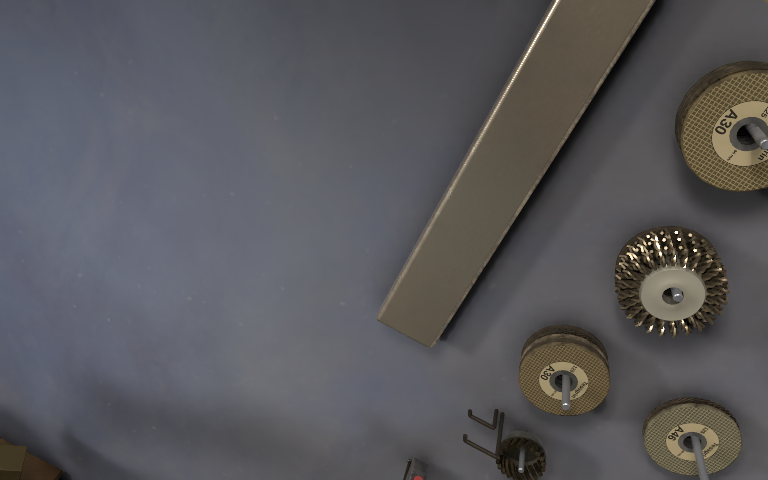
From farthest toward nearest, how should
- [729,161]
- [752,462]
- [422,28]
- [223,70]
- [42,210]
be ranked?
[42,210]
[752,462]
[223,70]
[422,28]
[729,161]

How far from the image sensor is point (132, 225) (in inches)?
38.90

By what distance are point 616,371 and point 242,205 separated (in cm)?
55.2

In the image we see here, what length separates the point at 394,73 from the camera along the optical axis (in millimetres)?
794

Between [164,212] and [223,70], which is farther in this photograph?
[164,212]

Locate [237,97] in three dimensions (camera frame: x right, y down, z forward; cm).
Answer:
(-18.5, -18.0, 85.6)

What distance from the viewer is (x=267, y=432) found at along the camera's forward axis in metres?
1.11

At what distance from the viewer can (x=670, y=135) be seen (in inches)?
29.56

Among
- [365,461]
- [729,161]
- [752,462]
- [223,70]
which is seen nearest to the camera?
[729,161]

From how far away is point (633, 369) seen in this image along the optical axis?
0.90 m

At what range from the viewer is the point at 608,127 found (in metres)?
0.76

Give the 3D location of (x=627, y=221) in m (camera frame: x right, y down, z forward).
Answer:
(0.290, -0.022, 0.807)

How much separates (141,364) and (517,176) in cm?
70.5

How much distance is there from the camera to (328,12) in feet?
2.56

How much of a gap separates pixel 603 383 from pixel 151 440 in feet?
2.58

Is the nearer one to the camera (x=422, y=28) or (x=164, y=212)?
(x=422, y=28)

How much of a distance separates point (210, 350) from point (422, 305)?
380mm

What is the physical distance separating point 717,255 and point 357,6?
48.8 centimetres

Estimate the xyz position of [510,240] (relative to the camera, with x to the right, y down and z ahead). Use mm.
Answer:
(160, 1, 854)

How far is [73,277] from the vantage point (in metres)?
1.06

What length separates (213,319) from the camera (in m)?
1.03

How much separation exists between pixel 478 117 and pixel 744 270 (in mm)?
363

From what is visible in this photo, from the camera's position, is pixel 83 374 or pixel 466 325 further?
pixel 83 374
